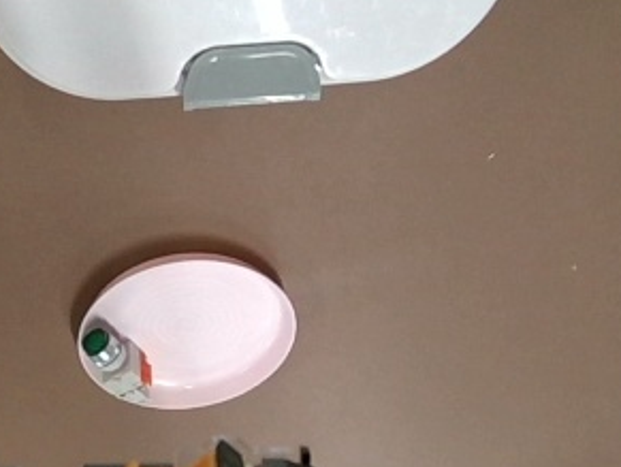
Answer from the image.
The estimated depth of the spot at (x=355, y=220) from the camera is 665 mm.
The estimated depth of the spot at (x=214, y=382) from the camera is 743 mm.
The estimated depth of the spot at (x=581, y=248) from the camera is 746 mm.
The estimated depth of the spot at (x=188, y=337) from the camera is 702 mm.
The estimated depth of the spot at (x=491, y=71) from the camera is 604 mm.
